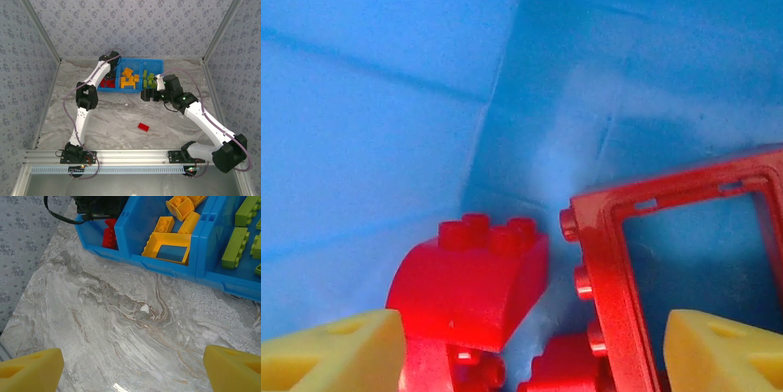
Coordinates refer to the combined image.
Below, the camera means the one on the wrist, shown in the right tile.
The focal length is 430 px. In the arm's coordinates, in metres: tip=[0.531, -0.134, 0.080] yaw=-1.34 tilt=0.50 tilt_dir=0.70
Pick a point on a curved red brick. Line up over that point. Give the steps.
Curved red brick: at (469, 278)
Going straight down, the gripper lands at: (569, 280)
Gap right in the picture ≈ -0.022 m
Gap up in the picture ≈ 0.007 m
Picture right, in the arm's axes = (cos(yaw), sin(yaw)) = (cos(-1.34), sin(-1.34)) = (0.229, -0.973)
Picture up, in the arm's axes = (-sin(yaw), cos(yaw)) = (0.973, 0.229)
Move = gap right × picture right + gap up × picture up = -0.022 × (0.229, -0.973) + 0.007 × (0.973, 0.229) = (0.002, 0.023) m
Goal = tip + move = (0.531, -0.134) + (0.002, 0.023) = (0.533, -0.111) m
Distance to move = √(0.002² + 0.023²) = 0.023 m
Already lined up (within 0.02 m)? 0.023 ≥ 0.02, so no
